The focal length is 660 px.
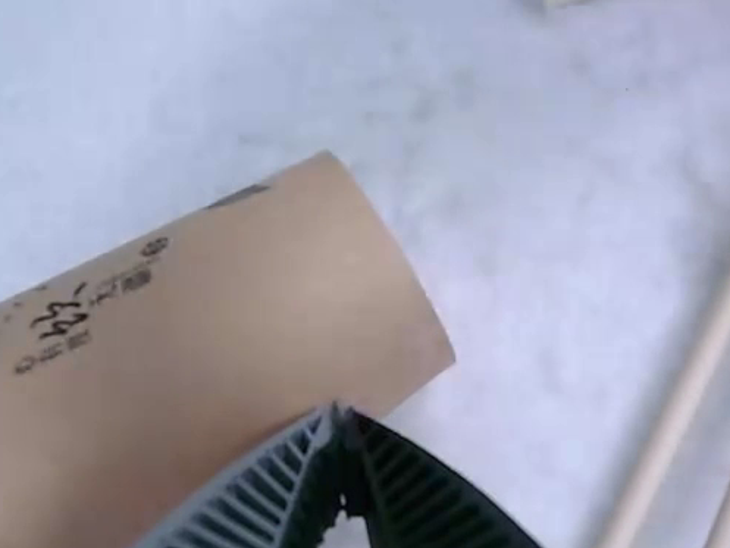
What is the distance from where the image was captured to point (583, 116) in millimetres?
165

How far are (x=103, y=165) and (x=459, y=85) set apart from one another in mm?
109

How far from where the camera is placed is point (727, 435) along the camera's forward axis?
0.135 m

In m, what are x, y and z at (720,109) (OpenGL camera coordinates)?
(0.083, 0.038, -0.155)

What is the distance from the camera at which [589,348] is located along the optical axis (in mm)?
148

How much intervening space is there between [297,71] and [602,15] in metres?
0.083

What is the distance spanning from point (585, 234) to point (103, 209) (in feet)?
0.449

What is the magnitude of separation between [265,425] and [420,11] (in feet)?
0.413

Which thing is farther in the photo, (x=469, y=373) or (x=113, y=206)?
(x=113, y=206)

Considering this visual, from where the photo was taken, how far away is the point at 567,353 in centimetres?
14.9

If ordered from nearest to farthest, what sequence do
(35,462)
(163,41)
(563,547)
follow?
1. (35,462)
2. (563,547)
3. (163,41)

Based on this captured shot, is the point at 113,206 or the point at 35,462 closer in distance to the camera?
the point at 35,462

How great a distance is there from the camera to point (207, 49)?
0.206 metres

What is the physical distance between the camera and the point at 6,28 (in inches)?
9.25

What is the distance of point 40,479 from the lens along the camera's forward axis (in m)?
0.110

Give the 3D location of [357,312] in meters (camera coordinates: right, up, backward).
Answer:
(-0.001, -0.007, -0.121)

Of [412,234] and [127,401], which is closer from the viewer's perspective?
[127,401]

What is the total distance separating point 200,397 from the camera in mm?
115

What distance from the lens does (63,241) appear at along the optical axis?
7.91 inches

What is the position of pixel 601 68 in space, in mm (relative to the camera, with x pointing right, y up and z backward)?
(59, 51, -167)

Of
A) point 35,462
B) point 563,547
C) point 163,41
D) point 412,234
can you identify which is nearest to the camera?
point 35,462

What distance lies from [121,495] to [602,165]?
126 mm

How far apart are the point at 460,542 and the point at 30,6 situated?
23.1 centimetres
